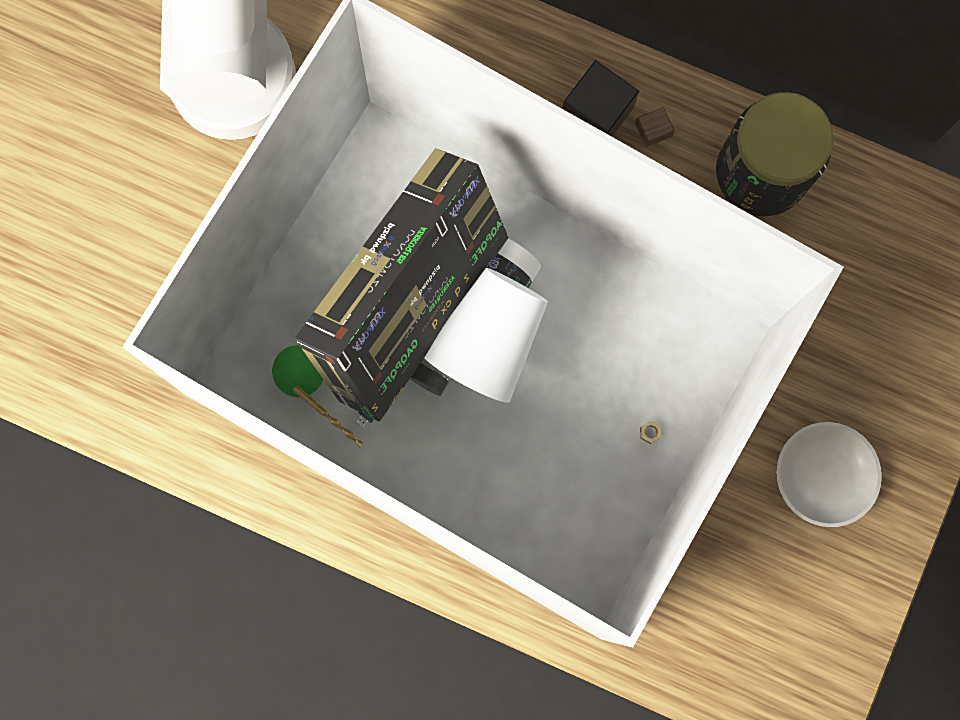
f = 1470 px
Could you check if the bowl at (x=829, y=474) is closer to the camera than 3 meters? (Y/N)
Y.

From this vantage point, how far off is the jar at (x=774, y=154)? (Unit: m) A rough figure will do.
The depth is 1.2 meters.

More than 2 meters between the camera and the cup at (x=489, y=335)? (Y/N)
N.

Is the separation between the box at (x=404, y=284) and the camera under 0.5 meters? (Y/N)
N.

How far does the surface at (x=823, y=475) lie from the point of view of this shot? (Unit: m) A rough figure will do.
I'd say 1.2 meters.

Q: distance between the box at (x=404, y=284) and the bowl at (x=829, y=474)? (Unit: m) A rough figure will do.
0.4 meters

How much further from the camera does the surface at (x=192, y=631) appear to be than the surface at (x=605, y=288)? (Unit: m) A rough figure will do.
0.7 meters.

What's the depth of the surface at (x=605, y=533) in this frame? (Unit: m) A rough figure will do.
Around 1.2 meters.

